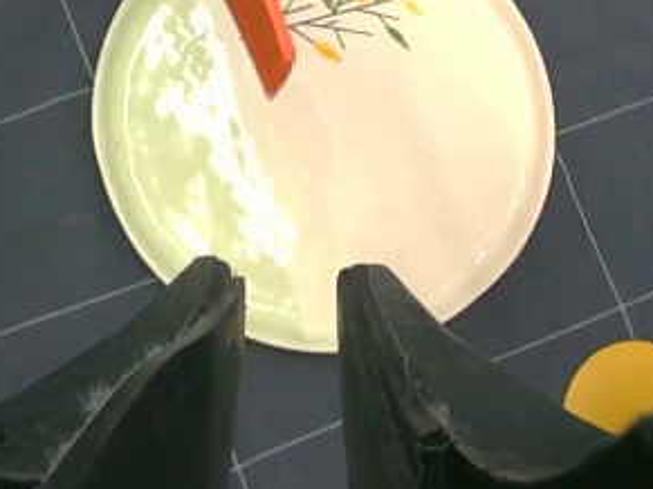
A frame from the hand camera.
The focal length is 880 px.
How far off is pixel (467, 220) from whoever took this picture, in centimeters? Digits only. 40.5
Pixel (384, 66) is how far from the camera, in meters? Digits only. 0.406
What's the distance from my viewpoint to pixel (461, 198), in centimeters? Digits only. 40.6
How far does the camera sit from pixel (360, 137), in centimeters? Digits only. 40.1
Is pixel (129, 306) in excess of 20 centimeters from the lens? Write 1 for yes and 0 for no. 1
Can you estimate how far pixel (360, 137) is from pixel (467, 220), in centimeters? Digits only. 6.2
